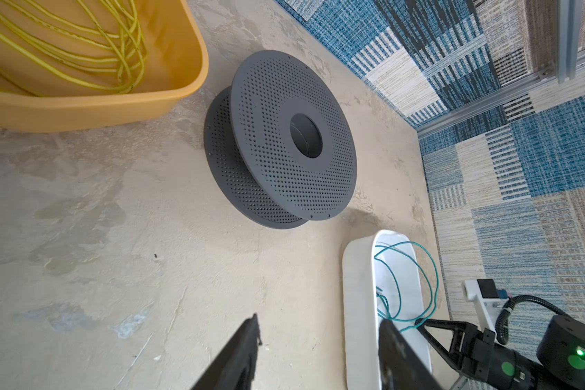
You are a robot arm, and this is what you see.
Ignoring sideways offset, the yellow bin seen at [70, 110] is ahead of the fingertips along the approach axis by 90 mm.
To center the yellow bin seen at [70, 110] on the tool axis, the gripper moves 149 mm left and 70 mm up.
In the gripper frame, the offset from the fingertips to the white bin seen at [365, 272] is 69 mm right, 146 mm down and 190 mm forward.
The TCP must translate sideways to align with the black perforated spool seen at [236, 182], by 95 mm left.
